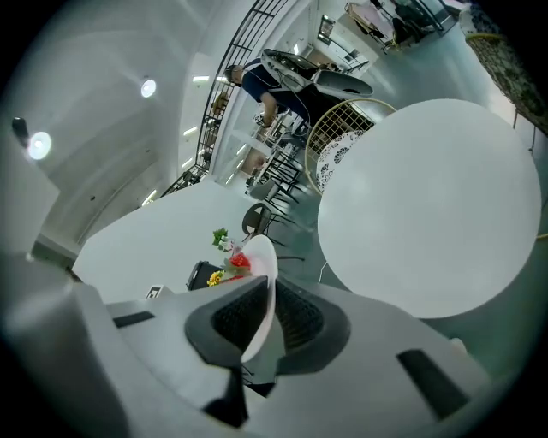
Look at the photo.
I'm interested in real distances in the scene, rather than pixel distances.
dist pixel [248, 313] to pixel [360, 139]?
Answer: Approx. 48.7 cm
Measure how far pixel [243, 260] and pixel [370, 159] are from each other.
Answer: Approx. 36.4 cm
Along the viewing direction, how far away is pixel [370, 159]?
Answer: Approx. 26.7 cm
